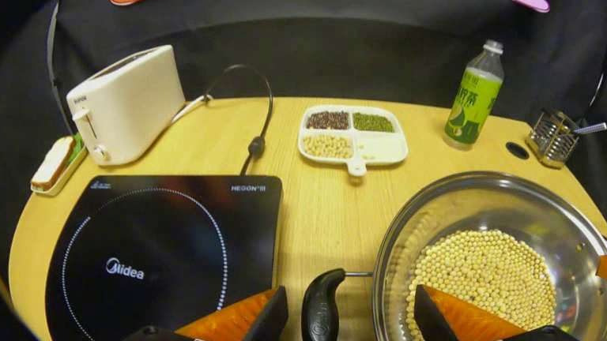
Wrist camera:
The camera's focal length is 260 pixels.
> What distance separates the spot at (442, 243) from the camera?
around 199 millimetres
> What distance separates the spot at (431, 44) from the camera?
around 447 millimetres
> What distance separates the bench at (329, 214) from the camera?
around 265 millimetres
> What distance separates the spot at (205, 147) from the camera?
around 370 millimetres
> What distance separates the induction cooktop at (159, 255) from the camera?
around 175 millimetres
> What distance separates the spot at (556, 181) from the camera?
around 272 millimetres
